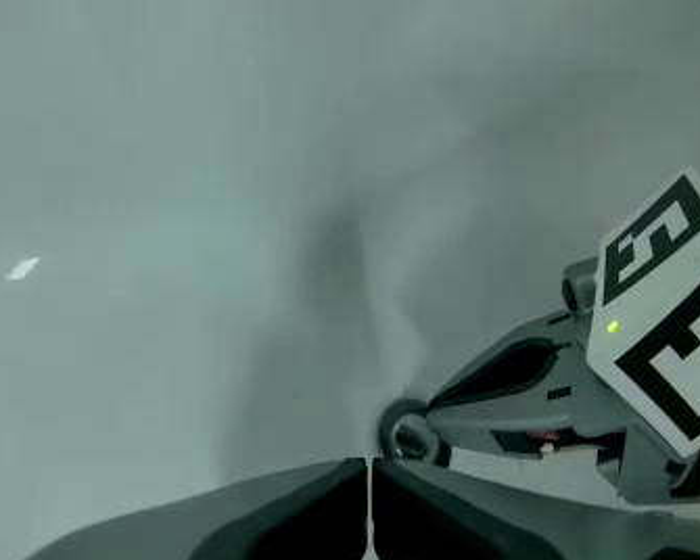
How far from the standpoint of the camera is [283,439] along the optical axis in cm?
19.5

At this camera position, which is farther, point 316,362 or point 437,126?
point 437,126

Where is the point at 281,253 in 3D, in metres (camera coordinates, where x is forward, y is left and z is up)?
(0.226, 0.050, 0.019)

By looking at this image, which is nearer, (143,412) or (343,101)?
(143,412)

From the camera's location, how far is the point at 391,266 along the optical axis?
24.2 cm

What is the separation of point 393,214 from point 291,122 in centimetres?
11.2

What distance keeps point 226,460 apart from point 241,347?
0.08m

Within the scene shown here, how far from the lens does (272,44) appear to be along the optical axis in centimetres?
25.1

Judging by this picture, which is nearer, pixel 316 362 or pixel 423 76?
pixel 316 362

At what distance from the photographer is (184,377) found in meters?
0.19

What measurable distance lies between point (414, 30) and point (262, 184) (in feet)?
0.76

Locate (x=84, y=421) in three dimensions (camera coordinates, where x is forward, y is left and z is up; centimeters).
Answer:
(17.8, 19.4, -9.8)

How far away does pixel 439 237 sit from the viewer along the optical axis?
0.831 ft

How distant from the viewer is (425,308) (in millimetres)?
239

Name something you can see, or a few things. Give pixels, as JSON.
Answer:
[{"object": "stopper", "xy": [412, 437]}]

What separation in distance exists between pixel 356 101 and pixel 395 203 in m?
0.10

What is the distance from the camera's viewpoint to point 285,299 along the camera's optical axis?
0.718 feet

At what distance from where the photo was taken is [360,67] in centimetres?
26.0
